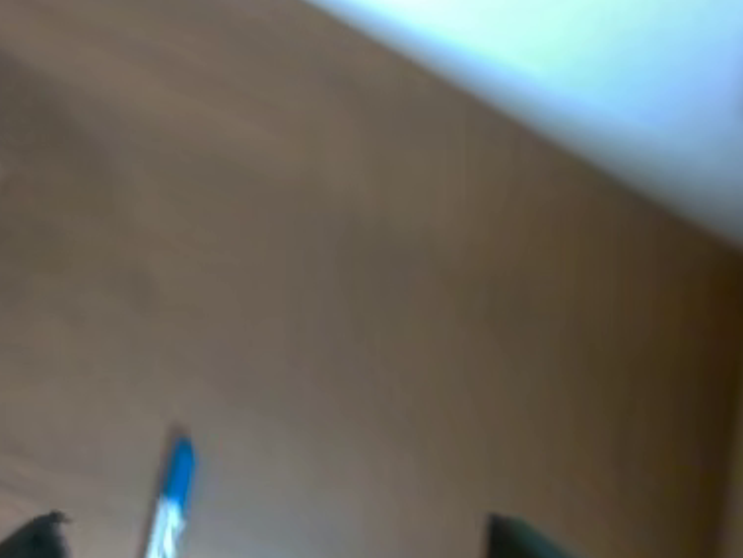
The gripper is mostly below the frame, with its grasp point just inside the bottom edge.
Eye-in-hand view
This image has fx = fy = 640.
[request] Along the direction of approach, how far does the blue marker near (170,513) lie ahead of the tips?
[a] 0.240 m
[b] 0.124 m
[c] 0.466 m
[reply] [a] 0.240 m
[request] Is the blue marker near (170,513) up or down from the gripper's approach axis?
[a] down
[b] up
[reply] [a] down
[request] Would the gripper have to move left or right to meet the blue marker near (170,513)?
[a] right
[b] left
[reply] [b] left
